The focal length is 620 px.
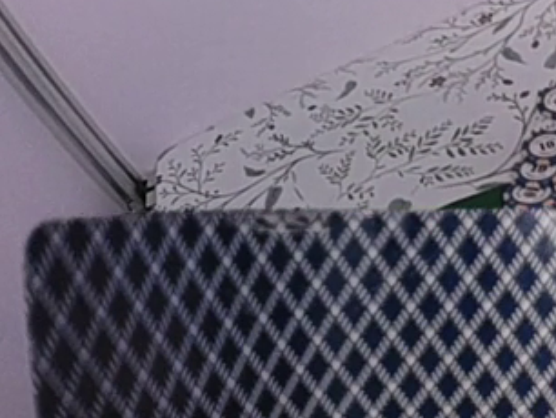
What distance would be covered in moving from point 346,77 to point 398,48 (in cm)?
6.0

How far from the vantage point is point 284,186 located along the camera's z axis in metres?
0.54

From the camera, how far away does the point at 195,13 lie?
0.55 meters

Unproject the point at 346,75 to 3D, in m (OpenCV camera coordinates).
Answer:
(0.067, -0.131, 0.597)

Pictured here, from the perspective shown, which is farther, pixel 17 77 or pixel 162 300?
pixel 17 77

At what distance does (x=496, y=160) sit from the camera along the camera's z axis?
0.45 meters

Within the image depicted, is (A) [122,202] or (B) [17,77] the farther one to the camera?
(A) [122,202]

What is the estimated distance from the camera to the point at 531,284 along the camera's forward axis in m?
0.06

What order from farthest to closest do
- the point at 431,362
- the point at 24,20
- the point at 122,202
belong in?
the point at 122,202, the point at 24,20, the point at 431,362

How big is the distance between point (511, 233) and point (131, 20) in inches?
21.29

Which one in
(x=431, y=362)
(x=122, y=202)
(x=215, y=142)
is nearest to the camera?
(x=431, y=362)

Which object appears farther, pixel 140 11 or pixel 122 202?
pixel 122 202

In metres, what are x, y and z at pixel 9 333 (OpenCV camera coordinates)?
(-0.200, 0.097, 0.432)

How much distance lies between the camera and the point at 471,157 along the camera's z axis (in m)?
0.46

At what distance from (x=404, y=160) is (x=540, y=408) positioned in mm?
439

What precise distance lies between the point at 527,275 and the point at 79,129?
0.59 meters

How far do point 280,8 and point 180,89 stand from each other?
13.2cm

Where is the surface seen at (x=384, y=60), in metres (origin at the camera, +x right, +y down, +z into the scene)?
(0.103, -0.144, 0.583)

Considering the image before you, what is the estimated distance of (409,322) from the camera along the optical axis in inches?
2.45

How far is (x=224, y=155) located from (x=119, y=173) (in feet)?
0.41

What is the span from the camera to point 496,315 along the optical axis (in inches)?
2.45

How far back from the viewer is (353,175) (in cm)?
50.9

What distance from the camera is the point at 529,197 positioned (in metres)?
0.40
